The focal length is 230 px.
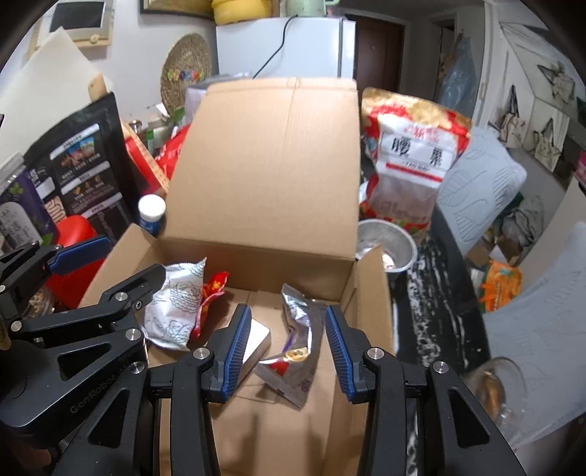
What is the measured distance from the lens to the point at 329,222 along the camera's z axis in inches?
8.95

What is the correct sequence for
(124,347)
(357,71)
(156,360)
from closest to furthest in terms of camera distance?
(124,347) → (156,360) → (357,71)

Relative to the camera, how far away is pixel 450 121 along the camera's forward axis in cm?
22.4

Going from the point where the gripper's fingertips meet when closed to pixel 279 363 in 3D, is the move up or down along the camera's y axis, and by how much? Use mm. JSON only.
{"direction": "down", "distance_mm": 67}

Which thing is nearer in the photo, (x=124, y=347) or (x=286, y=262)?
(x=124, y=347)

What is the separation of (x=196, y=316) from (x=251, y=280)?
0.09 m

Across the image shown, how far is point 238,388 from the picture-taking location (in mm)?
209

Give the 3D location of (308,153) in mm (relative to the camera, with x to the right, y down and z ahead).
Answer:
(22, -109, 238)

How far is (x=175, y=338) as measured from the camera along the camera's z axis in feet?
0.60

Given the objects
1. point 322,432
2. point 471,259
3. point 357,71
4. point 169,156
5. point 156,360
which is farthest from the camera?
point 357,71

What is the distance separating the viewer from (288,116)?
0.812 feet

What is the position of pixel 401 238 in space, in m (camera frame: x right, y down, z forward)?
(0.165, -0.017, 0.300)

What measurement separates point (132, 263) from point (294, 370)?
20.7 cm

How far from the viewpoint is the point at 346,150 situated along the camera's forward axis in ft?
0.77

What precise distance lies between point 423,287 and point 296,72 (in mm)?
795

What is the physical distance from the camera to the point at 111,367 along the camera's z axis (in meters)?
0.05

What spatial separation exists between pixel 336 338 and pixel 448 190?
575 mm

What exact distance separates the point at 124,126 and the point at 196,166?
123mm

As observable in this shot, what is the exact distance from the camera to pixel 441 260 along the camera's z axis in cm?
33.3

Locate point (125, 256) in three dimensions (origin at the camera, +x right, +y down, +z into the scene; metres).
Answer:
(-0.181, 0.008, 0.204)

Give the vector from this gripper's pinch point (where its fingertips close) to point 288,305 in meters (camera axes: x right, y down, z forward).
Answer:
(-0.001, 0.024, 0.110)

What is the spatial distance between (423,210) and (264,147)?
0.24 metres

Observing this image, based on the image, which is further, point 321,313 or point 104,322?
point 321,313

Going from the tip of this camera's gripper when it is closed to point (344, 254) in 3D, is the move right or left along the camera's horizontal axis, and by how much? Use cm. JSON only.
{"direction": "right", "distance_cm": 5.6}

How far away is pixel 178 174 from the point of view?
0.824 feet

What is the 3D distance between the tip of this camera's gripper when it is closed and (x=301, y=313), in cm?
10.3

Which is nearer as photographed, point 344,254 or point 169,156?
point 344,254
